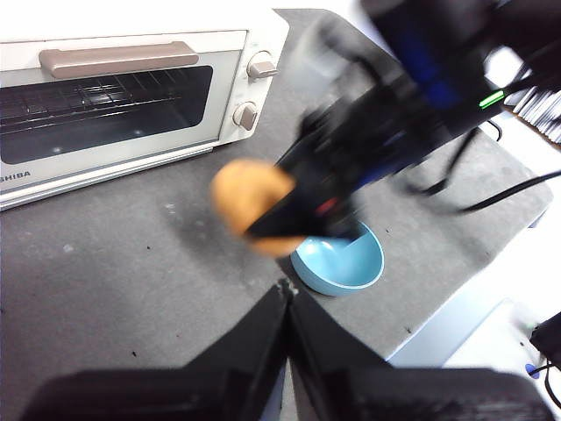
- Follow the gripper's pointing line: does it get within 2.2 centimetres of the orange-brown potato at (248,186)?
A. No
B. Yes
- A.
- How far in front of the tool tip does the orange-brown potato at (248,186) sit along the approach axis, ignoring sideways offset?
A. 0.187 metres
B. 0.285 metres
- A.
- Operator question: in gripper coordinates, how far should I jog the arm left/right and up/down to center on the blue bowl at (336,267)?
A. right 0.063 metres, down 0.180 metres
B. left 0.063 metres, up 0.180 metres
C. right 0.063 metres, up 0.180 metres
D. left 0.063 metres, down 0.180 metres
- A.
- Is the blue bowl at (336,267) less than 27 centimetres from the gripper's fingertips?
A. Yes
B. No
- B.
